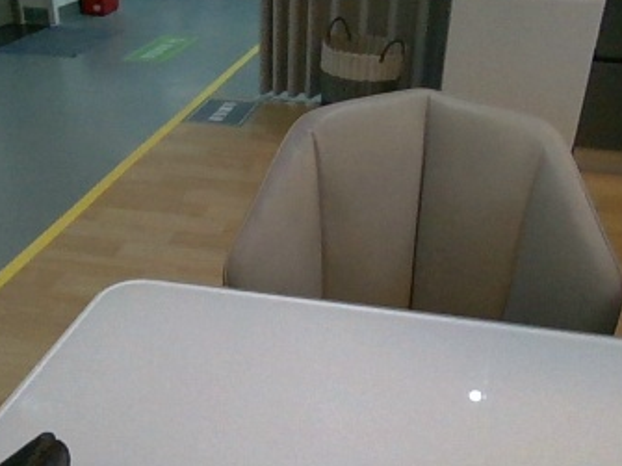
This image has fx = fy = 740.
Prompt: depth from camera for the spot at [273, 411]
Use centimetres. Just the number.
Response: 66.3

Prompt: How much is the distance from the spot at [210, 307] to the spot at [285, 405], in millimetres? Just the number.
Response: 200

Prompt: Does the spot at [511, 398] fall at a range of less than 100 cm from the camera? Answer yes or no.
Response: Yes

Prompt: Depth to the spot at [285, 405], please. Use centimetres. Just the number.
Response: 67.0

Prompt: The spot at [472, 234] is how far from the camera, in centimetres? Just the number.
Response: 86.2

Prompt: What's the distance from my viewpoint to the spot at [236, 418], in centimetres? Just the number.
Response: 65.0

